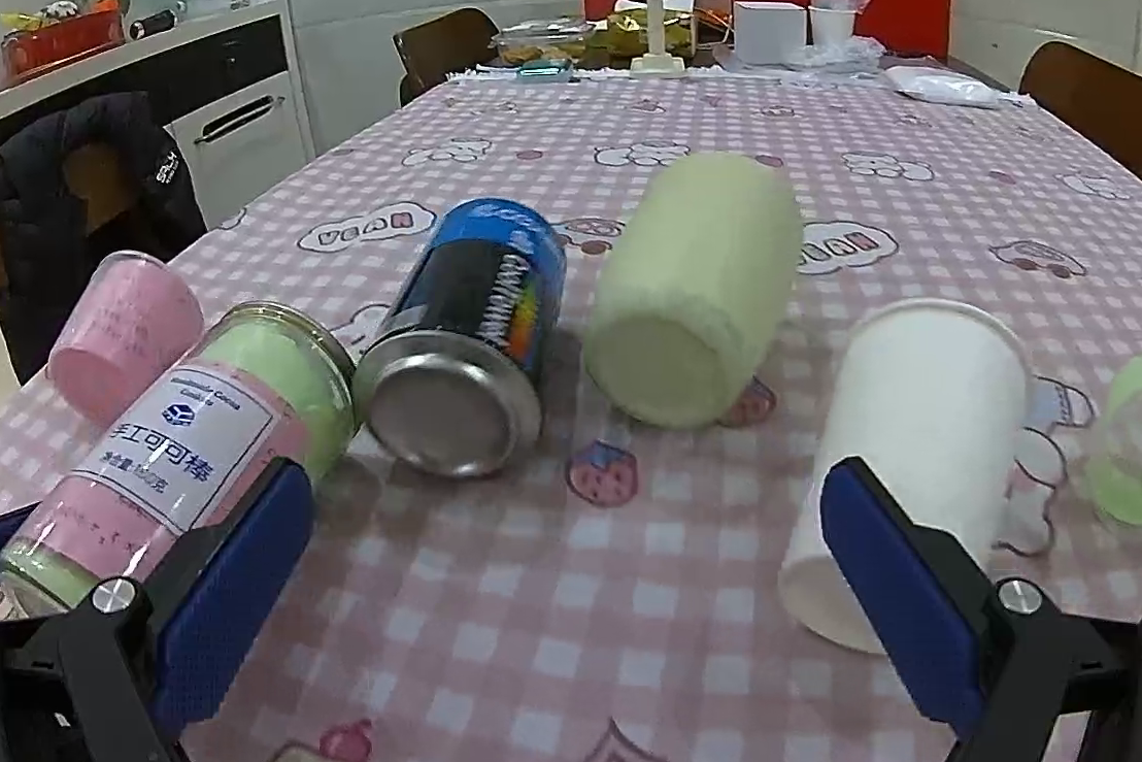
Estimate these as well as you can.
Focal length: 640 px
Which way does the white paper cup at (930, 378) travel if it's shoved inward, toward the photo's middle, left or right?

left

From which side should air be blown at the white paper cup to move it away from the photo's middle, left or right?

left

